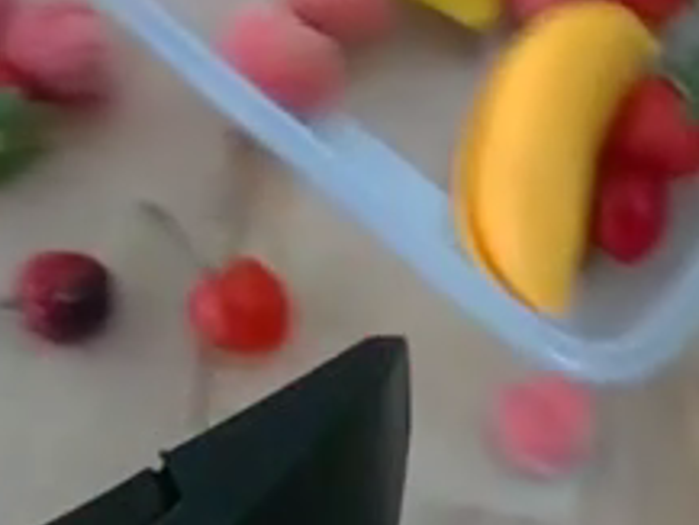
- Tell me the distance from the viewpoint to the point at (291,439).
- It's about 3.3 in away.
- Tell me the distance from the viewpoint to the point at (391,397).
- It's about 3.8 in away.
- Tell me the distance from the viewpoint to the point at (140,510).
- It's about 2.9 in away.
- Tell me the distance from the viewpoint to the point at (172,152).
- It's about 12.0 in away.
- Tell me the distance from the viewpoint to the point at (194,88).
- It's about 12.1 in away.
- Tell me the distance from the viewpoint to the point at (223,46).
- It's about 11.2 in away.
